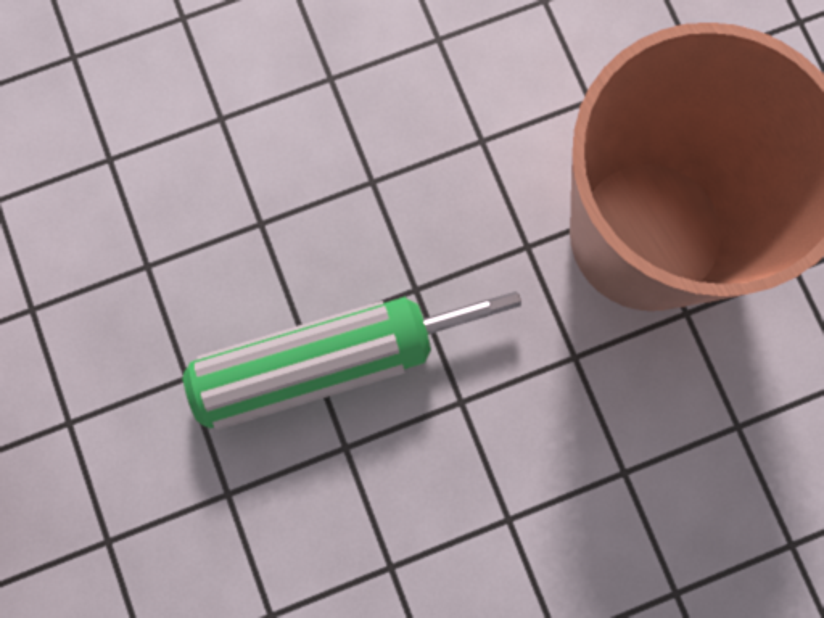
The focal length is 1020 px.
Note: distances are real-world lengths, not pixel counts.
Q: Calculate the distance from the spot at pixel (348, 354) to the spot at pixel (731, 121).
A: approximately 13.2 centimeters
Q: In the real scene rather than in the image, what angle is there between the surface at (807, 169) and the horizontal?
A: approximately 81°
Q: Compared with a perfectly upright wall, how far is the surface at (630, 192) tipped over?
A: approximately 90°
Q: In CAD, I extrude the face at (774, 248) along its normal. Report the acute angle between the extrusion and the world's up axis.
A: approximately 81°
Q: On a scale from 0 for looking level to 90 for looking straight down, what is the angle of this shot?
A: approximately 79°
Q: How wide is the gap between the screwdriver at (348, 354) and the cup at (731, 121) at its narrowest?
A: approximately 2.2 centimeters
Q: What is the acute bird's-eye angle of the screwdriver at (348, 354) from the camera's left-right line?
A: approximately 17°
